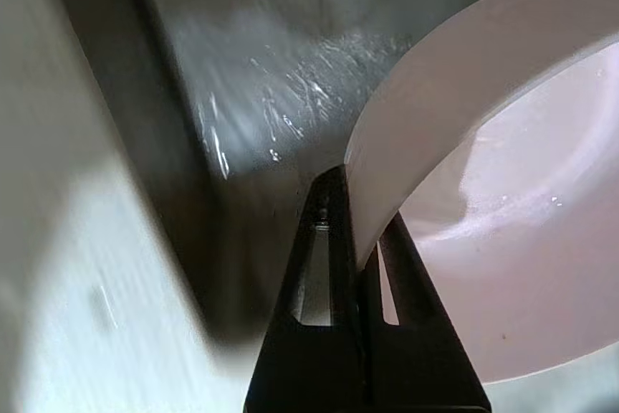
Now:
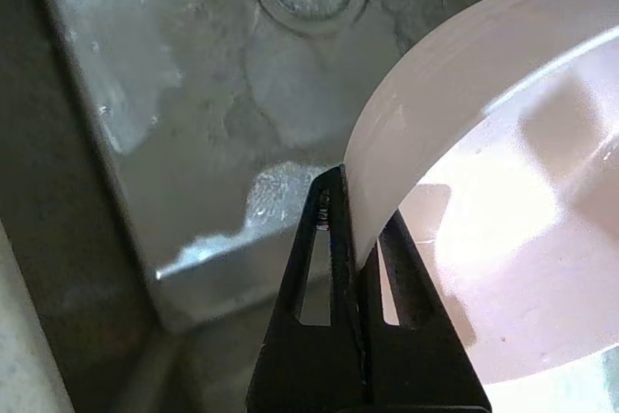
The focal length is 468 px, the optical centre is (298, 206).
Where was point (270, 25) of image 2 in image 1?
out of view
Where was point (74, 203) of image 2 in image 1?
[151, 106]
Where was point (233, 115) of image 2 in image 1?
[288, 4]
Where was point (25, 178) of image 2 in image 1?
[123, 93]
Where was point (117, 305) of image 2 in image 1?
[191, 198]
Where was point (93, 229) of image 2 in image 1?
[165, 127]
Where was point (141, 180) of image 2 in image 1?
[197, 70]
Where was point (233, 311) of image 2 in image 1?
[281, 198]
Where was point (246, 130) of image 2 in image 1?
[301, 20]
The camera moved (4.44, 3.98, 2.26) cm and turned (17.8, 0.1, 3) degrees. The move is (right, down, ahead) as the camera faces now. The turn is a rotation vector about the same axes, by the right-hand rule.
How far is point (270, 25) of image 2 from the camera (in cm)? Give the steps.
Match in image 1: out of view, so can't triangulate
Depth ≈ 44.5 cm
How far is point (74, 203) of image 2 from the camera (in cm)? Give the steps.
Match in image 1: (151, 106)
Lens distortion: small
With the camera's turn undone = (151, 106) rotated by (-17.8, -0.1, -3) degrees = (151, 261)
Parallax in x = 151 − 74 = 77 px
Pixels from centre = 151 − 298 = -147 px
Depth = (focal length × move right − pixels from centre × move ahead) / parallax = (468 × 4.44 − (-147) × 2.26) / 77 = (2077.92 − (-332.22)) / 77 = 2410.14 / 77 = 31.3 cm
